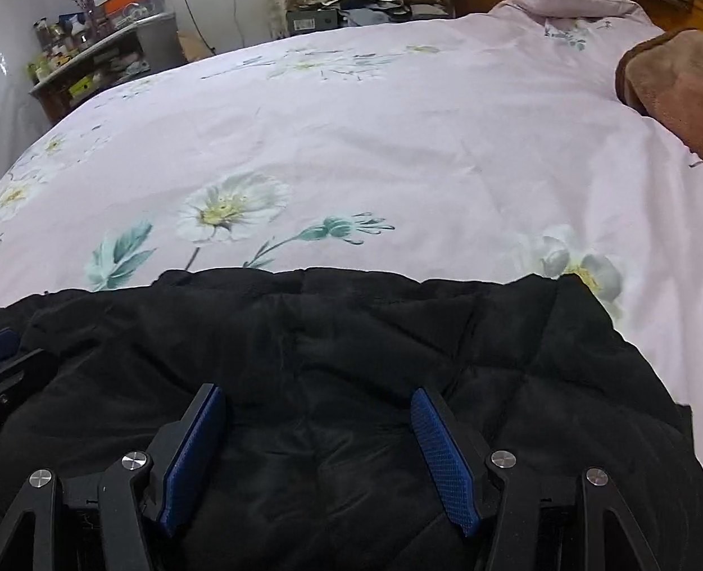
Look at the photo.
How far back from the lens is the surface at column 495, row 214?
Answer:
roughly 9.1 in
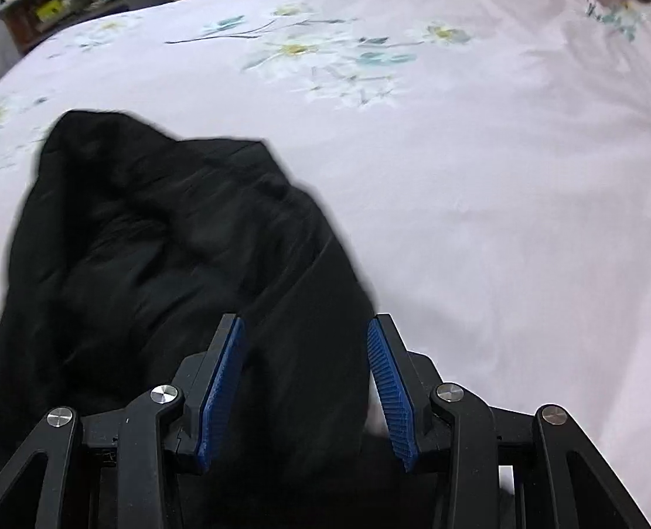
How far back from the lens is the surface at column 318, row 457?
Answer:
roughly 5.4 in
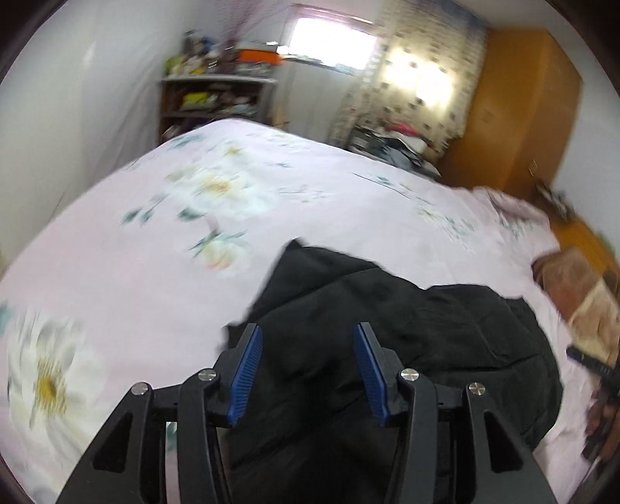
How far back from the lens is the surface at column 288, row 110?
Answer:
roughly 57.8 in
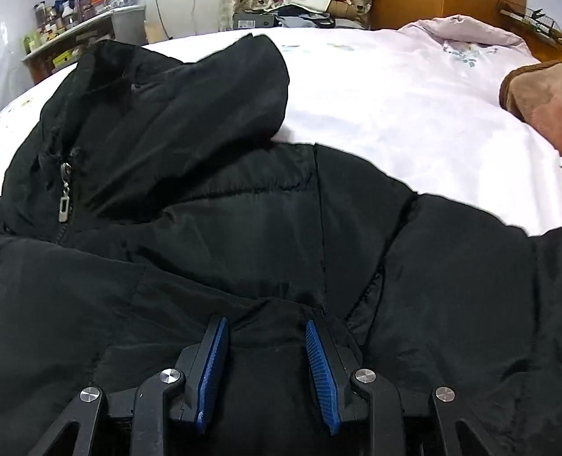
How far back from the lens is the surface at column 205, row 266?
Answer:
roughly 4.2 in
